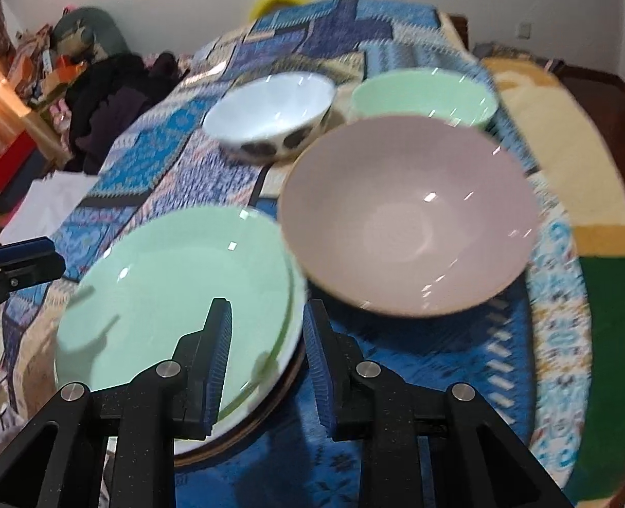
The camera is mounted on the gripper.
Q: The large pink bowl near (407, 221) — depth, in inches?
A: 8.7 in
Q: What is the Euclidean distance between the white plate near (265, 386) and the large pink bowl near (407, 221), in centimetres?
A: 14.7 cm
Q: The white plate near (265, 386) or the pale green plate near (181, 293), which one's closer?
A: the white plate
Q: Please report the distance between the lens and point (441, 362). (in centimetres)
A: 15.6 cm
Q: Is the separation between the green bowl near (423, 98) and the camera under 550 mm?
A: yes
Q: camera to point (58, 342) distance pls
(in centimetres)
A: 17.7 cm
